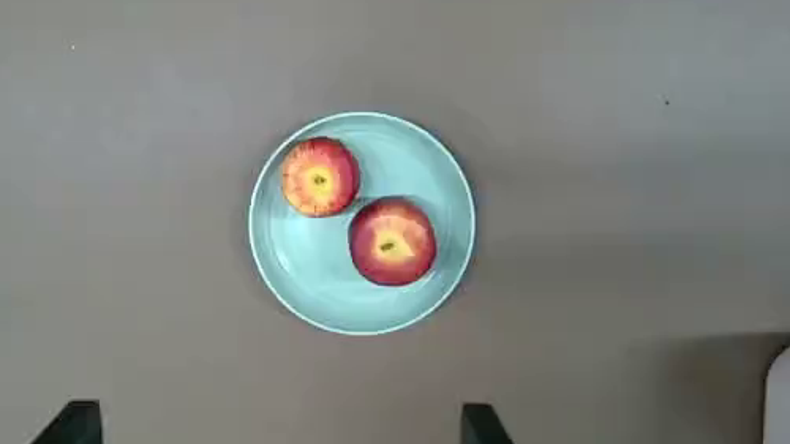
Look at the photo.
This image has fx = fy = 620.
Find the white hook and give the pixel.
White hook not found
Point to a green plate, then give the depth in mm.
(362, 312), 560 mm
